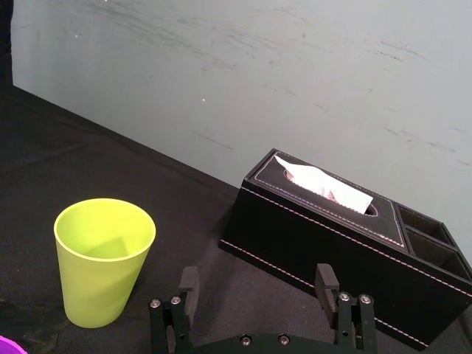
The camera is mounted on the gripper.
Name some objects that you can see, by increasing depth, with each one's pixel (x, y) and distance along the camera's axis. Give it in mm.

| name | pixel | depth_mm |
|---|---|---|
| yellow-green plastic cup | [103, 245] | 230 |
| black leather tissue box | [419, 280] | 269 |
| white tissue | [310, 178] | 337 |

